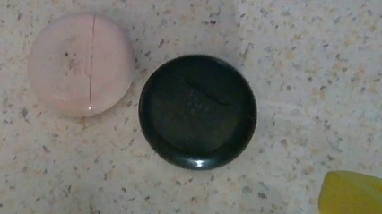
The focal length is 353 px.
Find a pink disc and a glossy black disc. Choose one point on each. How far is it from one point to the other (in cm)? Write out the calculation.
Pink disc: at (81, 65), depth ≈ 15.4 cm
Glossy black disc: at (198, 111), depth ≈ 14.1 cm
Difference across the image ≈ 5.2 cm
Depth difference = 15.4 − 14.1 = 1.3 cm
Straight-line distance = √(difference across the image² + depth difference²) = √(5.2² + 1.3²) = 5.4 cm
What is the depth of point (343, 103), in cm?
15.6
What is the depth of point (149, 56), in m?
0.173
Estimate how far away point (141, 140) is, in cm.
15.9
